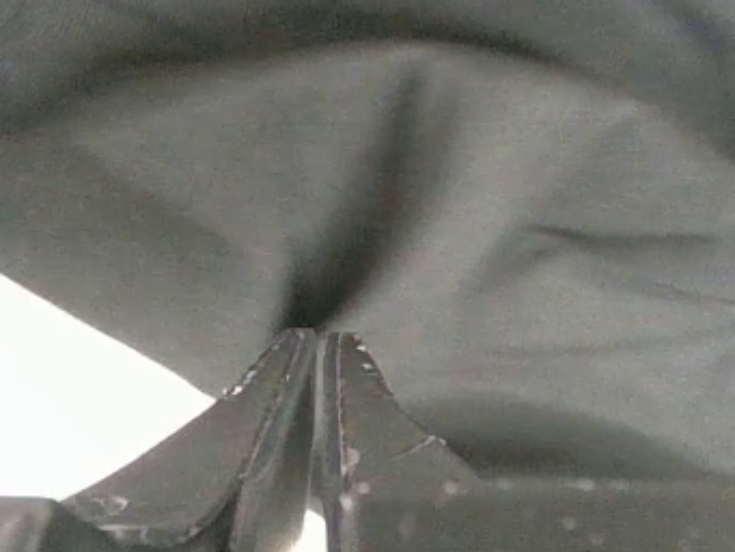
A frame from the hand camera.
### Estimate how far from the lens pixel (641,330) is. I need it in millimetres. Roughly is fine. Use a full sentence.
Judging by eye, pixel (641,330) is 224 millimeters from the camera.

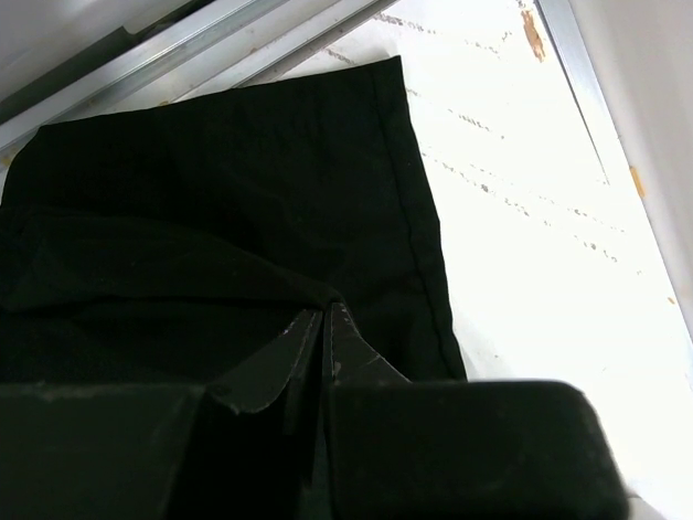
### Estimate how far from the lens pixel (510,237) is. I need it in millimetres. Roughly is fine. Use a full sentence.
Judging by eye, pixel (510,237) is 279 millimeters from the camera.

